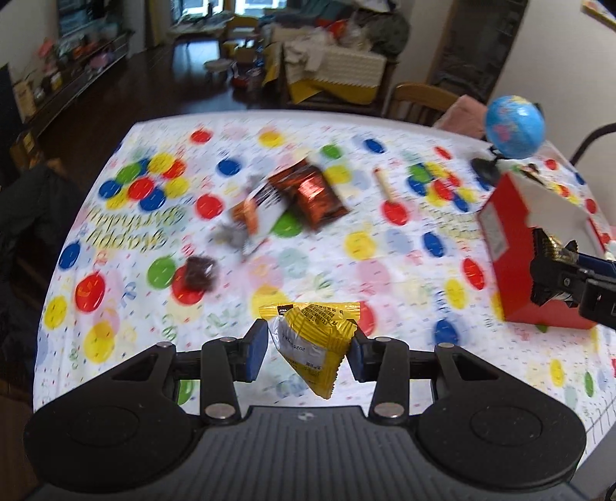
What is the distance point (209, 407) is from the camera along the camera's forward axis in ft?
0.20

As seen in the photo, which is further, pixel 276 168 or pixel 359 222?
pixel 276 168

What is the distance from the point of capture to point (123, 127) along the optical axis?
169.7 centimetres

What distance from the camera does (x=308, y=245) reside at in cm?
35.1

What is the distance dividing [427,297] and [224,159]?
359mm

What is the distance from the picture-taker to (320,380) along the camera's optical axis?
0.466ft

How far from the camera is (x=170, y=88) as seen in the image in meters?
2.15

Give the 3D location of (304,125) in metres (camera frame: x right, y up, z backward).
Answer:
(-0.001, 0.259, -0.525)

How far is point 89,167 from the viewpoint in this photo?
141.3 centimetres

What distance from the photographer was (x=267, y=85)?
2.02 metres

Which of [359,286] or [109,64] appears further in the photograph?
[109,64]

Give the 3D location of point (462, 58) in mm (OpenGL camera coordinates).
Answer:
(2358, 2976, -3063)

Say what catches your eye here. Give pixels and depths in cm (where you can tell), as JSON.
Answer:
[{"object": "yellow snack packet", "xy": [314, 343], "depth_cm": 13.7}, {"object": "box", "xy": [512, 247], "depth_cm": 33.6}, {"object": "dark coat", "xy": [27, 216]}]

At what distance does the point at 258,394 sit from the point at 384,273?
20.2cm

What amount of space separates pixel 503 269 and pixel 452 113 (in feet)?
2.47

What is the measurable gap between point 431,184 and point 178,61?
359.1cm

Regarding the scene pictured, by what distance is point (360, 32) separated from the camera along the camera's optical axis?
1.59 m

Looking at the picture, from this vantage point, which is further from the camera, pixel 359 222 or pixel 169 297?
pixel 359 222
